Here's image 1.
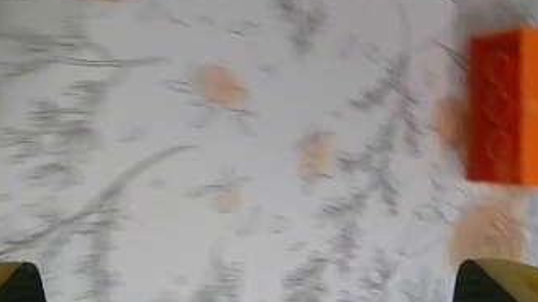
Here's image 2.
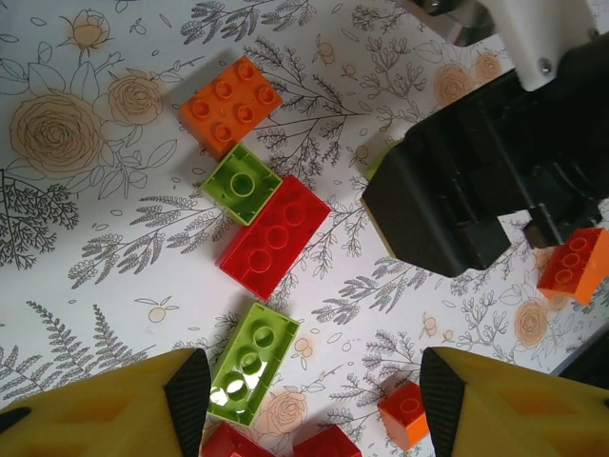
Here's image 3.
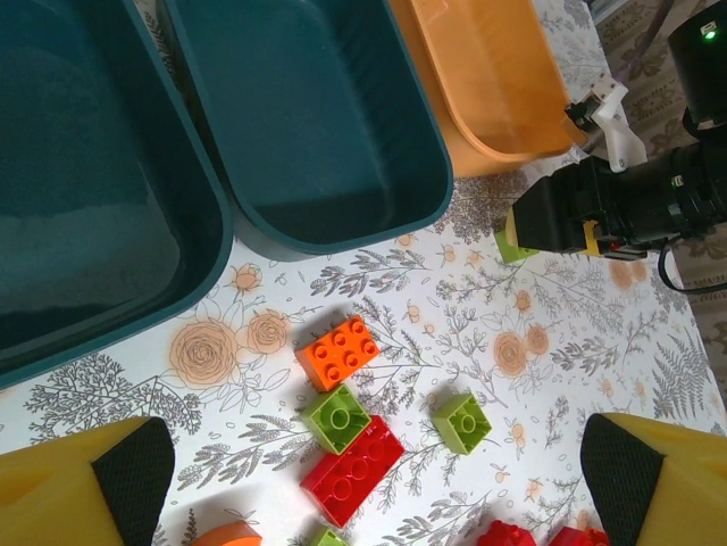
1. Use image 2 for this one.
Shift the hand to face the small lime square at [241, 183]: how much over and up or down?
3.8 cm left and 0.7 cm up.
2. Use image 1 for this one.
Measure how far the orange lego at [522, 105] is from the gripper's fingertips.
19.2 cm.
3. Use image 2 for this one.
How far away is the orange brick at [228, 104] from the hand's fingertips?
14.9 cm.
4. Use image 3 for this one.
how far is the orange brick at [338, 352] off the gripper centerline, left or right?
2.2 cm left.
